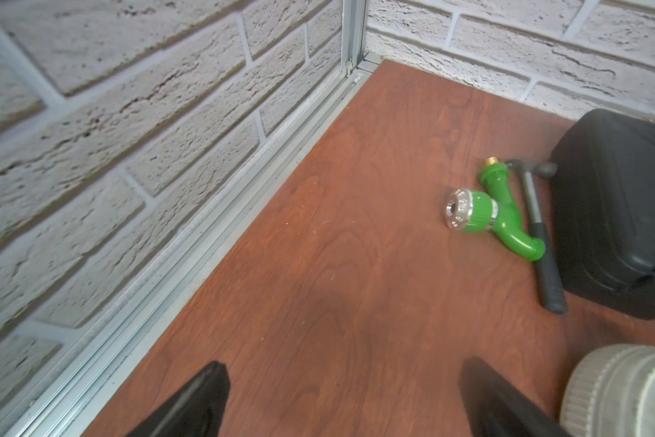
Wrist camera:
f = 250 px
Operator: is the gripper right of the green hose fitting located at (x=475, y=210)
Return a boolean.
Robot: False
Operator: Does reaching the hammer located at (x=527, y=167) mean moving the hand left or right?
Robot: Pretty sure it's right.
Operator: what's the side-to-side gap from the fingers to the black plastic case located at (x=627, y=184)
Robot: From here, 24cm right.
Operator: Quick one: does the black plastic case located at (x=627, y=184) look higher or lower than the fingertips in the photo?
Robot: In the photo, the black plastic case located at (x=627, y=184) appears higher than the fingertips.
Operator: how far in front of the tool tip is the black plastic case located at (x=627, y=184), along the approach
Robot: 14cm.
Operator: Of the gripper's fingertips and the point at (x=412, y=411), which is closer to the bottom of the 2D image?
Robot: The point at (x=412, y=411) is nearer the bottom of the 2D image than the gripper's fingertips.
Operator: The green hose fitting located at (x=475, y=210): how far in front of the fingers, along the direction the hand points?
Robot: 15cm or so.
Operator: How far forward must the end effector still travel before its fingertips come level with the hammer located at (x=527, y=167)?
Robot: 23cm ahead.
